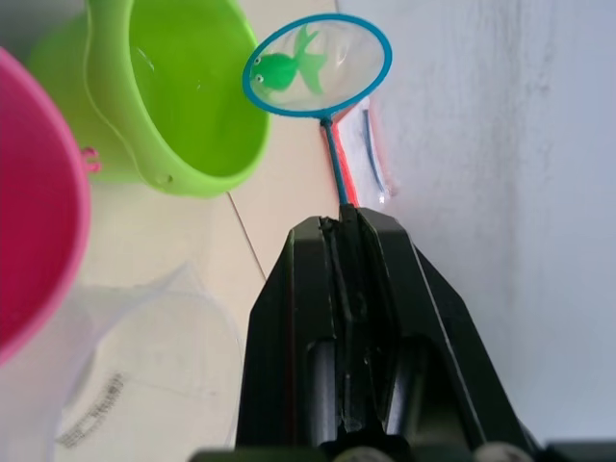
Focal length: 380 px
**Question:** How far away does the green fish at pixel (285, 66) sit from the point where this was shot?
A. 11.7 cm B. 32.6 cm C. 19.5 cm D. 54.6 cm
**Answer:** C

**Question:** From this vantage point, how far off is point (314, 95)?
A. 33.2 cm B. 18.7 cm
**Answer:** B

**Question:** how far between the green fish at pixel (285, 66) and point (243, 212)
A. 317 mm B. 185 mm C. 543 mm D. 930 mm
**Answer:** B

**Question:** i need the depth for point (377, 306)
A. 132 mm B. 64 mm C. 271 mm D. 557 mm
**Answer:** B

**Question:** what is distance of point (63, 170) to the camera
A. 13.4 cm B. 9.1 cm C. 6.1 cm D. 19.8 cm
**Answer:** A

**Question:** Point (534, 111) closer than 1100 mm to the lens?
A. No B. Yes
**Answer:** B

